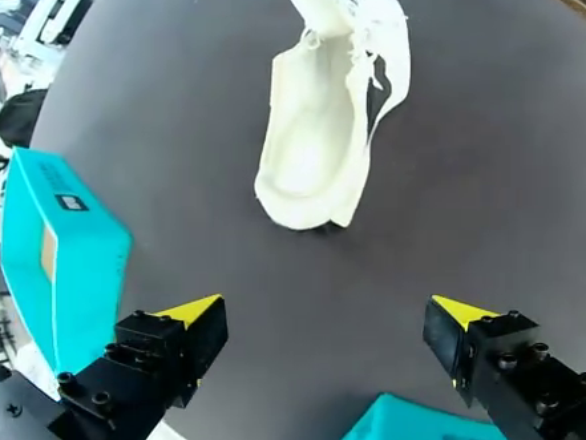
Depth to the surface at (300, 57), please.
It's 20.2 cm away.
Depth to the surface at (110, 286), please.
It's 37.7 cm away.
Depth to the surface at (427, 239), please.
It's 26.8 cm away.
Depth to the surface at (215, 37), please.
It's 34.7 cm away.
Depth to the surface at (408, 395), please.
It's 27.1 cm away.
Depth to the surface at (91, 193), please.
It's 42.4 cm away.
